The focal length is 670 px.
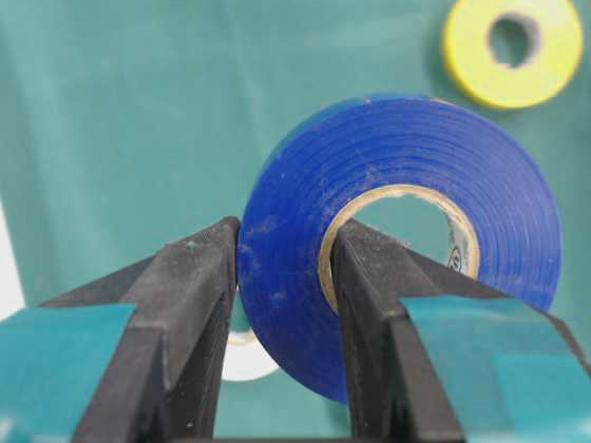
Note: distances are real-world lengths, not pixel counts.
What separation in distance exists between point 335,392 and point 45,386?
9.2cm

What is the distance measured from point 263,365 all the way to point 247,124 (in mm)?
143

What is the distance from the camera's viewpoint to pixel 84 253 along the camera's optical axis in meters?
0.41

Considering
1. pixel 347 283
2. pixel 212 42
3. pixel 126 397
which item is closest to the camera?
pixel 126 397

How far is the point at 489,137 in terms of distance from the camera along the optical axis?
0.469 ft

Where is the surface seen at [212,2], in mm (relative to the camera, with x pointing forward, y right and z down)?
(396, -49, -130)

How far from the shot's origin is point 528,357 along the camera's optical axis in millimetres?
82

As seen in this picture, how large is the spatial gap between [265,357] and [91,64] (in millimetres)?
202

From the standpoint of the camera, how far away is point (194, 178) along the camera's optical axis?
0.40 meters

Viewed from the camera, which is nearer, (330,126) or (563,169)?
(330,126)

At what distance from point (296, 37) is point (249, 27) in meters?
0.03

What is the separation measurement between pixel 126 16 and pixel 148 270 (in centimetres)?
31.5

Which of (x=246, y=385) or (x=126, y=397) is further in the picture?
(x=246, y=385)

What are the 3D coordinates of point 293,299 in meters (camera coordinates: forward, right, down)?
(0.151, 0.000, 0.017)

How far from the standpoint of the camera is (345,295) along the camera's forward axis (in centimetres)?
13.2

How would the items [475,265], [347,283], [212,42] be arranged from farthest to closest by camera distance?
1. [212,42]
2. [475,265]
3. [347,283]

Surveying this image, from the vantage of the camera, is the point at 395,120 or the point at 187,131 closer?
the point at 395,120

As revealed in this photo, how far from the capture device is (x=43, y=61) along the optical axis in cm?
39.6

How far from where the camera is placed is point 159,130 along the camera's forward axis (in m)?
0.40

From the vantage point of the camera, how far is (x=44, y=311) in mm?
93

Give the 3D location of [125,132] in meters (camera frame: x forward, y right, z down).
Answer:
(0.400, -0.102, -0.054)

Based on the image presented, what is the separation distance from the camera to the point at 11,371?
78 millimetres
